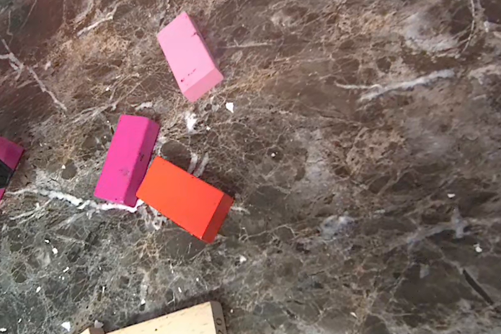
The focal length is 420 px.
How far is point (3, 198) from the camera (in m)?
0.372
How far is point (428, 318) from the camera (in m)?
0.194
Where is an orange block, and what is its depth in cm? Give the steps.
Location: (188, 199)
Edges: (172, 220), (196, 177)
Apparent size = √((196 − 172)² + (220 − 177)²) = 49 px
True size ≈ 2.9 cm
Distance = focal length × true size / apparent size = 420 × 2.9 / 49 = 24.9 cm
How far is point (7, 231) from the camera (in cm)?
35.6
